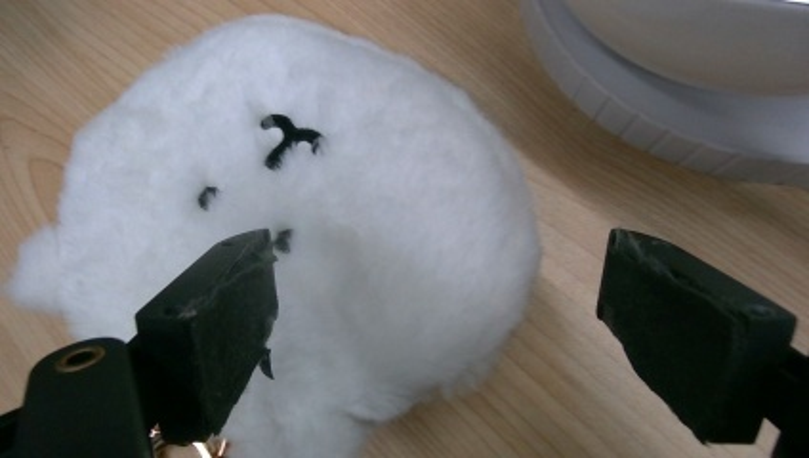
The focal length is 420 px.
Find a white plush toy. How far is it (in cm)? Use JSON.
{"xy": [287, 132], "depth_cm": 12.3}
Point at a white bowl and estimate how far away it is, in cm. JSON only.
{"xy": [724, 44], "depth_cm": 8.7}
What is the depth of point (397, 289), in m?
0.106
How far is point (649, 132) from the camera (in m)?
0.134
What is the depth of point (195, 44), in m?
0.141
